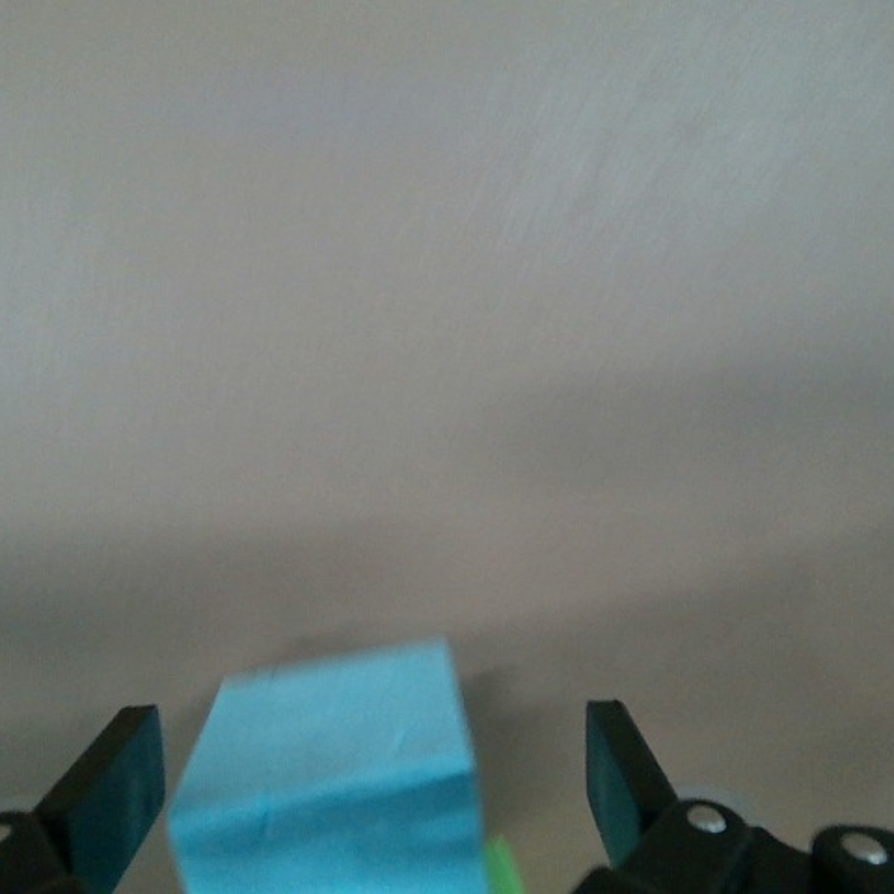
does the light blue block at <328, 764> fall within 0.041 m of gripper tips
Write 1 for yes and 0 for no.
1
